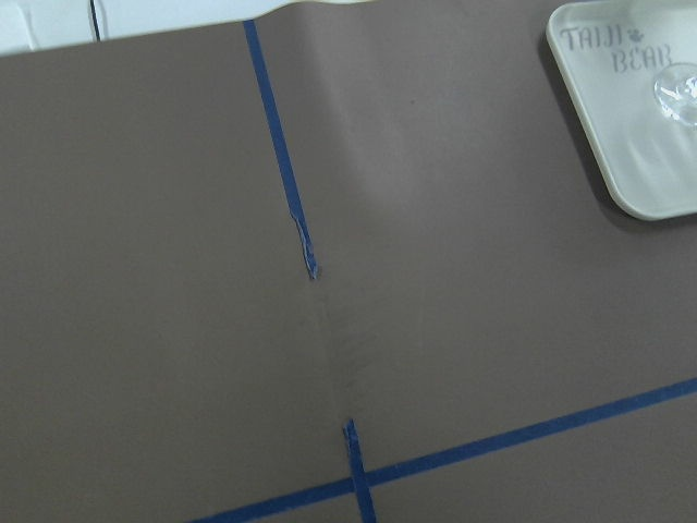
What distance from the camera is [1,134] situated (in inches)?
15.52

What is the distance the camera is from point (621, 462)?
35.9 cm

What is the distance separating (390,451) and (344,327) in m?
0.091

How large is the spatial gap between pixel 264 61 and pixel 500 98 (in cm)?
20.7

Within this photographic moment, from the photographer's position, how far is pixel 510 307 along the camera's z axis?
1.266 ft

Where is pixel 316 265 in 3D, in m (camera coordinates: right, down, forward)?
(-0.025, 0.001, 0.383)

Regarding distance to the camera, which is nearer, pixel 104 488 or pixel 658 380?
pixel 104 488

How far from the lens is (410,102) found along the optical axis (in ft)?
1.421

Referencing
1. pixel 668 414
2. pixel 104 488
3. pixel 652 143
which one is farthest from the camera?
pixel 652 143

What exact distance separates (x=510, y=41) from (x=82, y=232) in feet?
1.305

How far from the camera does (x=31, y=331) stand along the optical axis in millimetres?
353

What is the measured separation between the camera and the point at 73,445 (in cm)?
33.4

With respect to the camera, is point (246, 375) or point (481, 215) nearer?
point (246, 375)

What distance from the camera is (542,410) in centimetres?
36.5

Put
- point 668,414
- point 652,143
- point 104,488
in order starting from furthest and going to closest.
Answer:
point 652,143
point 668,414
point 104,488

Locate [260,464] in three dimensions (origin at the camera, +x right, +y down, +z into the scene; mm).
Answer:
(-59, 134, 340)

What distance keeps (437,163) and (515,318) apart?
0.139 metres

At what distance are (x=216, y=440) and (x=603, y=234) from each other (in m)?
0.336

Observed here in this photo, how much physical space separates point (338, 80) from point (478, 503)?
1.138 feet

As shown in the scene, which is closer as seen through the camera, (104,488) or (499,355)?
(104,488)

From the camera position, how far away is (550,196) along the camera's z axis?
16.41 inches

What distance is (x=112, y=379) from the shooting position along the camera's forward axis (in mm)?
348

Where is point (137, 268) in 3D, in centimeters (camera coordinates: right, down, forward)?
(-15.5, 0.3, 37.2)
